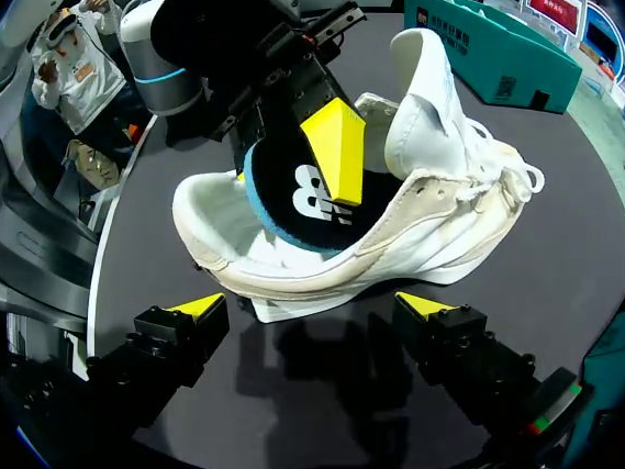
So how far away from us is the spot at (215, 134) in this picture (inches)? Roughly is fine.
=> 6
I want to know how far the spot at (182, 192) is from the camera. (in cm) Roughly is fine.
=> 9
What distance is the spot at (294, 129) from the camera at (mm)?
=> 119
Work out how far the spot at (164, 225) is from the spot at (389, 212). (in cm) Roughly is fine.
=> 26
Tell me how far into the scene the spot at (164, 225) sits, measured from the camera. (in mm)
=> 244
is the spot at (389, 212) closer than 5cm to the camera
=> Nope
